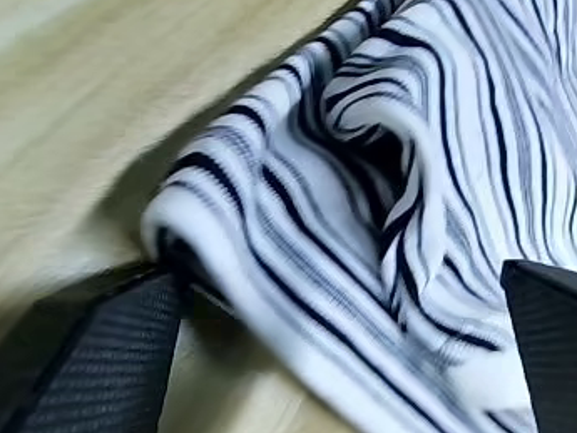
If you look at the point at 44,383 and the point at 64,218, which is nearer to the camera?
the point at 44,383

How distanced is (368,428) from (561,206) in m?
0.125

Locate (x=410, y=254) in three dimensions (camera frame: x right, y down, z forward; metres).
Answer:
(0.030, 0.009, 0.120)

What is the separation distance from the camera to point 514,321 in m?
0.094

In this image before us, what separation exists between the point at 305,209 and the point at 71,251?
0.046 metres

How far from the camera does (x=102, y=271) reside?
9.2 centimetres

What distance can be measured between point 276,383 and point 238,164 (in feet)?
0.153

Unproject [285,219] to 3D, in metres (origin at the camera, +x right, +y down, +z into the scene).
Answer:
(-0.001, 0.001, 0.108)

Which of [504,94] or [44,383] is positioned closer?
[44,383]

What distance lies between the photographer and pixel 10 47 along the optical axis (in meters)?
0.093

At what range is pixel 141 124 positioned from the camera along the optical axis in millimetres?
102

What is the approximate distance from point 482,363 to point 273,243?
68 mm

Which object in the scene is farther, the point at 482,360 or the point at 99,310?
the point at 482,360

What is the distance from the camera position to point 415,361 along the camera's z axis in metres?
0.122

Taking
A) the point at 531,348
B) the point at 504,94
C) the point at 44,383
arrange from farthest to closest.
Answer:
the point at 504,94 > the point at 531,348 > the point at 44,383

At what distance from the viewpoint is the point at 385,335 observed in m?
0.118

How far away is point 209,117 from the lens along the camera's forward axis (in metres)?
0.110

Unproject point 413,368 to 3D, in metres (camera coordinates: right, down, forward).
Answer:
(0.031, 0.038, 0.121)

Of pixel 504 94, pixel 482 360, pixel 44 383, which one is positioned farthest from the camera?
pixel 504 94

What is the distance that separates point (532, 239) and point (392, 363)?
0.084m

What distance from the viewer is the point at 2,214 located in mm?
86

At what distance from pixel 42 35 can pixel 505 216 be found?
0.436 ft

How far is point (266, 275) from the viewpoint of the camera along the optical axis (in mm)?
103
